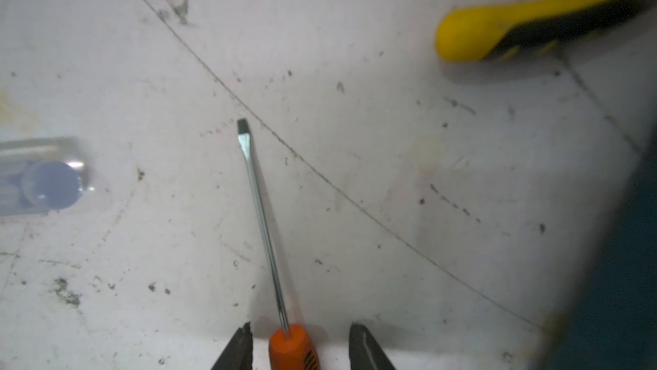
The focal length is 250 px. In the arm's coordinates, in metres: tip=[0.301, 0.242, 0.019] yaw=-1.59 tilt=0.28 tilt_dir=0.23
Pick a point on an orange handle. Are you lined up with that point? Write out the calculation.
Orange handle: at (293, 353)
Spot straight below the gripper: (299, 342)
Error right in the picture ≈ -0.002 m
Error up in the picture ≈ 0.000 m
Picture right, in the arm's axes = (cos(yaw), sin(yaw)) = (cos(-1.59), sin(-1.59)) = (-0.019, -1.000)
Picture up, in the arm's axes = (-sin(yaw), cos(yaw)) = (1.000, -0.019)
Move = error right × picture right + error up × picture up = -0.002 × (-0.019, -1.000) + 0.000 × (1.000, -0.019) = (0.000, 0.002) m
Target = tip + move = (0.301, 0.242) + (0.000, 0.002) = (0.301, 0.244) m
Distance to move = √(0.000² + 0.002²) = 0.002 m
Lined up (within 0.02 m)? 0.002 < 0.02, so yes
